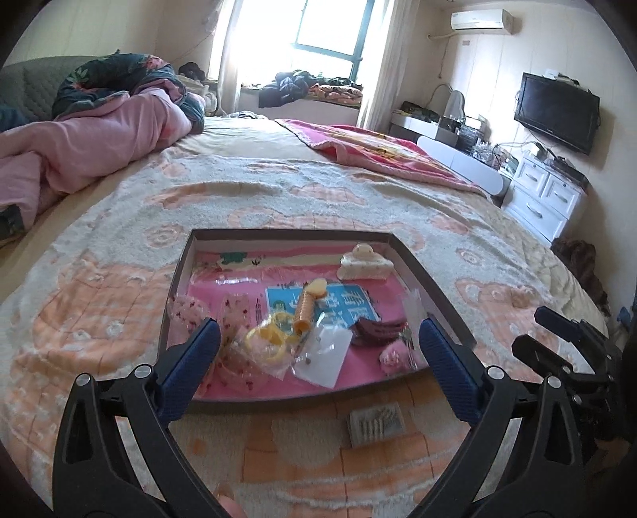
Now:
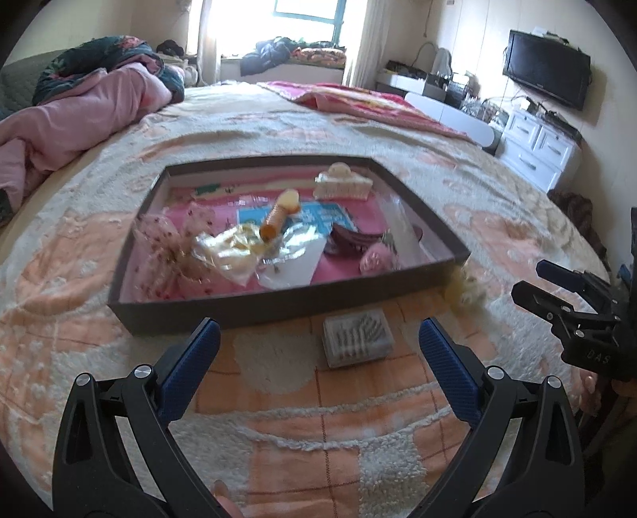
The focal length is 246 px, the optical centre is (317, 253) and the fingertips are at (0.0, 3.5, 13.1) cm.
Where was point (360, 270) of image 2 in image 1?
[380, 363]
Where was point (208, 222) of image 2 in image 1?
[243, 311]
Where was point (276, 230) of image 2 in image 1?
[308, 323]
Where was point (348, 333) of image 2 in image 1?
[369, 424]
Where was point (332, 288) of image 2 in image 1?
[358, 388]
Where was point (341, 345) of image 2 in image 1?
[364, 433]
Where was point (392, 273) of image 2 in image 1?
[409, 374]
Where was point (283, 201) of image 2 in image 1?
[312, 288]
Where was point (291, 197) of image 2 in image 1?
[320, 285]
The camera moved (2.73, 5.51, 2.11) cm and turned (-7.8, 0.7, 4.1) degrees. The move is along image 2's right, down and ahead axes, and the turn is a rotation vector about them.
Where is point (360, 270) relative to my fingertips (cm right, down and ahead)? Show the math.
In image 1: (380, 363)
Lens distortion: too large to triangulate
Estimated depth ≈ 20.6 cm
Right of the camera = (x - centre x) · depth / focal length = (360 - 317) · 20.6 / 246 = 3.6 cm
Down from the camera = (y - centre y) · depth / focal length = (270 - 253) · 20.6 / 246 = 1.4 cm
Offset = (right, down, depth) - fingertips = (3.6, 1.4, 20.6) - (0.0, 3.5, 13.1) = (3.6, -2.1, 7.5) cm
Between the fingers? no
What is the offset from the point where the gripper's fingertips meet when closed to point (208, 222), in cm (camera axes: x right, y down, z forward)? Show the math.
In image 1: (243, 311)
Lens distortion: too large to triangulate
Estimated depth ≈ 19.9 cm
Right of the camera ≈ -9.6 cm
Down from the camera ≈ -2.7 cm
Offset = (right, down, depth) - fingertips = (-9.6, -2.7, 19.9) - (0.0, 3.5, 13.1) = (-9.6, -6.2, 6.8) cm
Between the fingers? no
